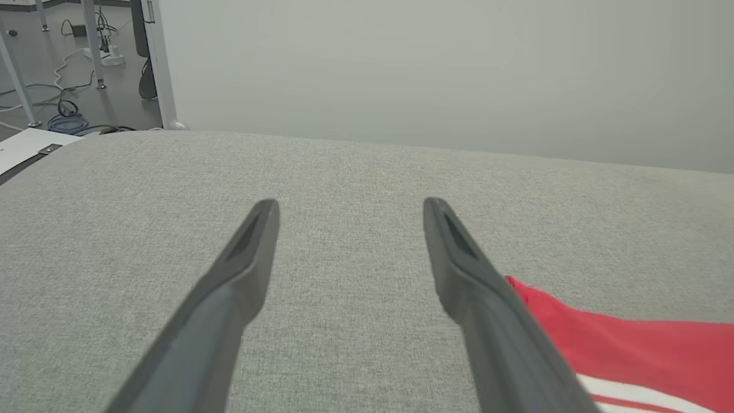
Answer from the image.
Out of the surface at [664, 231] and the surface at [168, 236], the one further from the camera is the surface at [664, 231].
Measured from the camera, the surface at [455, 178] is 391 mm away.
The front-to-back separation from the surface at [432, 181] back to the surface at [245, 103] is 268 mm.
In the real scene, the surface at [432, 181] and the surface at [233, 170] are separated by 200 mm, point to point.
